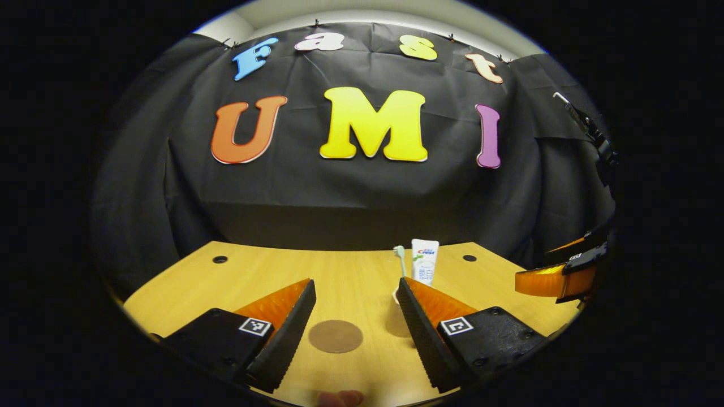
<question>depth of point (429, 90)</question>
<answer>50.6 centimetres.</answer>
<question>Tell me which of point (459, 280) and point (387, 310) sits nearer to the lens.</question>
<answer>Point (387, 310).</answer>
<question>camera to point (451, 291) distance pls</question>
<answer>33.4 centimetres.</answer>
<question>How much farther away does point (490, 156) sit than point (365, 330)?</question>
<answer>31.6 centimetres.</answer>
